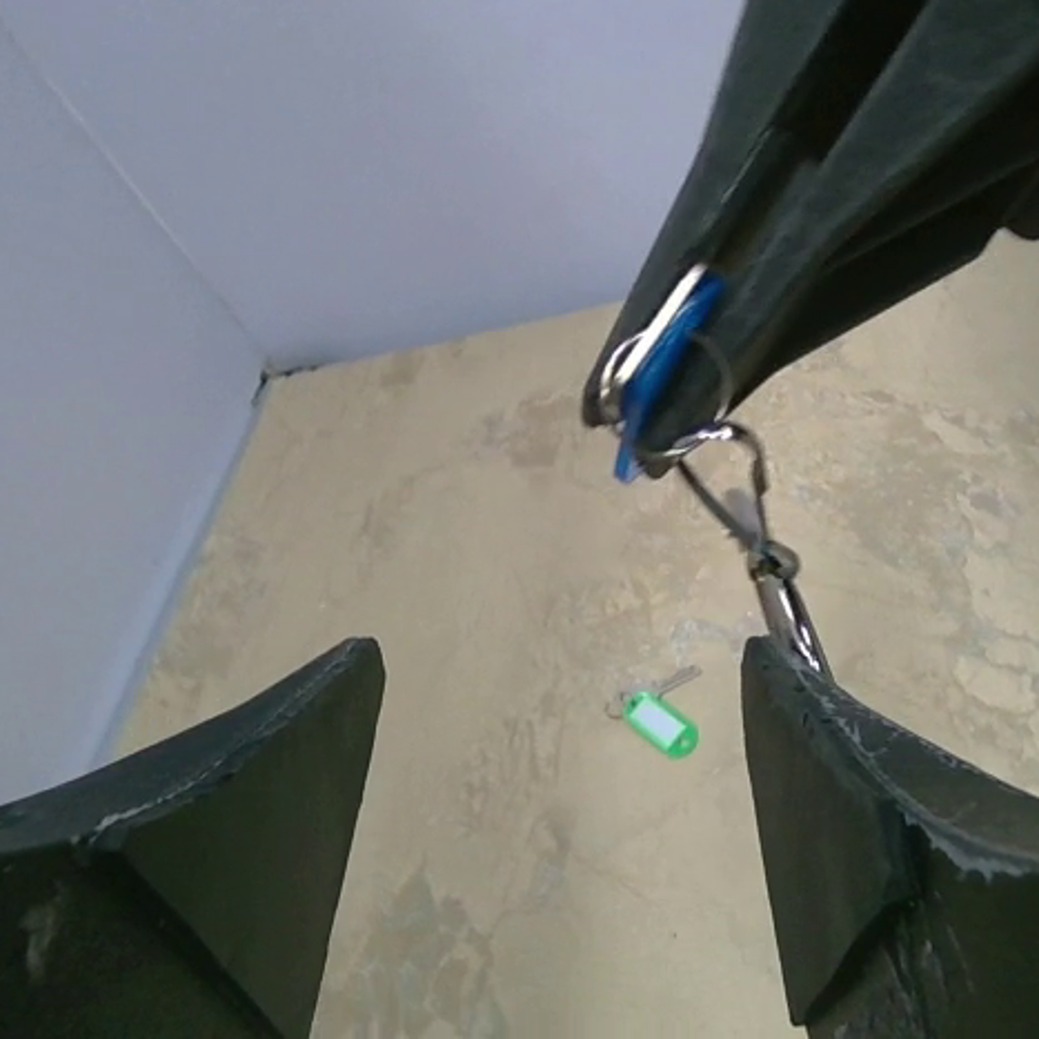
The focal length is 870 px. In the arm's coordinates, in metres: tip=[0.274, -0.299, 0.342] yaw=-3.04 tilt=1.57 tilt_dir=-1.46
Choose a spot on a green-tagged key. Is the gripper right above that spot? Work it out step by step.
Green-tagged key: pixel (657, 721)
Where the gripper would land: (824, 1037)
Offset right in the image ≈ -0.067 m
Offset up in the image ≈ 0.161 m
Image right, in the arm's axes = (cos(yaw), sin(yaw)) = (cos(-3.04), sin(-3.04)) = (-0.995, -0.101)
Image up, in the arm's axes = (-sin(yaw), cos(yaw)) = (0.101, -0.995)
Move = offset right · image right + offset up · image up = -0.067 · (-0.995, -0.101) + 0.161 · (0.101, -0.995) = (0.083, -0.153) m
Target = tip + move = (0.274, -0.299) + (0.083, -0.153) = (0.357, -0.452) m
Length of the move = √(0.083² + (-0.153)²) = 0.174 m
Lined up (within 0.02 m)? 0.174 ≥ 0.02, so no
